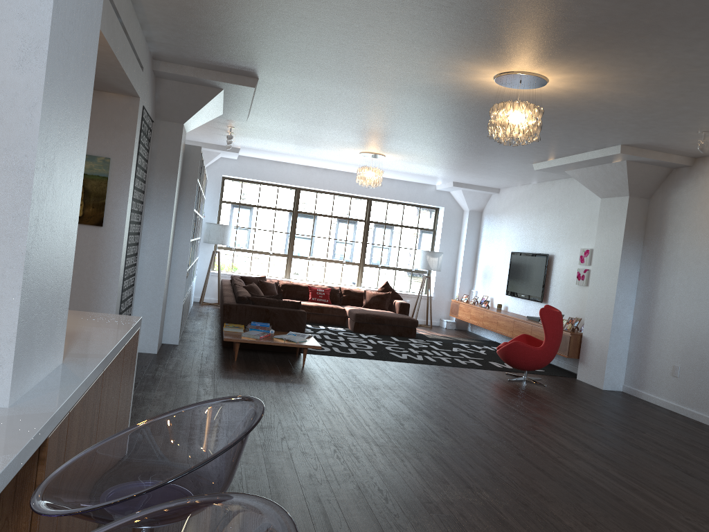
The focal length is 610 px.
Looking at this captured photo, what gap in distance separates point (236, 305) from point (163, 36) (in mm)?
3473

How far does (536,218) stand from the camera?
425 inches

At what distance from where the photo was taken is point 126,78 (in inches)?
186

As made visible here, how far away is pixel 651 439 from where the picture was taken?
572 centimetres

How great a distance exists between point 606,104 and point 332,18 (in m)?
2.74

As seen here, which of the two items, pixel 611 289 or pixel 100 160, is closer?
pixel 100 160

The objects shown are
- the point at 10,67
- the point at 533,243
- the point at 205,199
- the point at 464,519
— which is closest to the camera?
the point at 10,67

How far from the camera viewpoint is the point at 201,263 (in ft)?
39.9

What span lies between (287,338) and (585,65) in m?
4.24

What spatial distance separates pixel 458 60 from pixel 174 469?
4119mm

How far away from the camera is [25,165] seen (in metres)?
1.66

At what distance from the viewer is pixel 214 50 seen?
5.40 m

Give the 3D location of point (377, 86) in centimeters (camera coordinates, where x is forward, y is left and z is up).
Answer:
(591, -22, 172)

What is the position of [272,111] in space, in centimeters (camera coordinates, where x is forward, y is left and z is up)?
(763, 102, 192)

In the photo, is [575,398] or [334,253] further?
[334,253]

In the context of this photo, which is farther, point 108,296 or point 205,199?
point 205,199

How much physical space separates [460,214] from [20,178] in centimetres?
1210

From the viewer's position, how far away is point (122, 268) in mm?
5585

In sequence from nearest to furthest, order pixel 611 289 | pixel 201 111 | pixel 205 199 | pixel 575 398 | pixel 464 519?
pixel 464 519 < pixel 201 111 < pixel 575 398 < pixel 611 289 < pixel 205 199

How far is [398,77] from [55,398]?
4.42 m

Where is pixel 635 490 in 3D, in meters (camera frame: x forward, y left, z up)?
(4.25, -1.94, -1.55)

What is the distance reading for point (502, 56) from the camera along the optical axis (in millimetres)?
4621

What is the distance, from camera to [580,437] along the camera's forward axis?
5475mm
